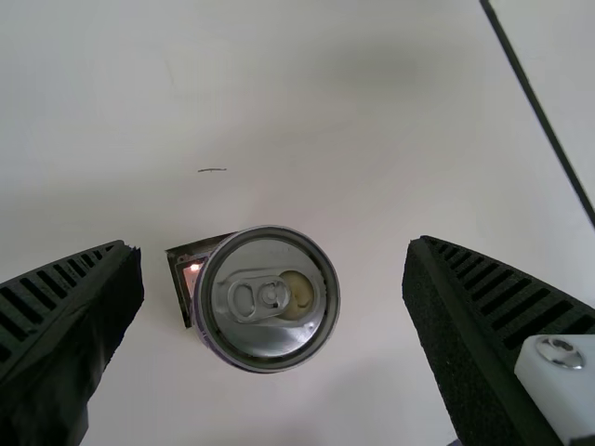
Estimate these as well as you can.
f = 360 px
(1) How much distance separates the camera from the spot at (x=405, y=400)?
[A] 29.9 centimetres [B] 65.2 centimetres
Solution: [A] 29.9 centimetres
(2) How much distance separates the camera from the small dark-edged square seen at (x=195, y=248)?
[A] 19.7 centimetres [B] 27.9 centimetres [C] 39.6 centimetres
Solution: [B] 27.9 centimetres
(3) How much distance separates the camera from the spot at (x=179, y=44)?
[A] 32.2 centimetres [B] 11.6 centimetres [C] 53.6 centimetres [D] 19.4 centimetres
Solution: [A] 32.2 centimetres
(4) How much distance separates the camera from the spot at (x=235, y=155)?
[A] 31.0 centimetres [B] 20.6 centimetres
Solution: [A] 31.0 centimetres
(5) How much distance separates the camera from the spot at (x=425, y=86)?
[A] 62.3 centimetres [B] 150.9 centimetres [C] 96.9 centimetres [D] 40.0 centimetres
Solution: [D] 40.0 centimetres
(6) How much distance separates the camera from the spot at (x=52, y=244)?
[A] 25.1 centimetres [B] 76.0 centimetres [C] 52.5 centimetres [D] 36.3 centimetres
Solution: [A] 25.1 centimetres
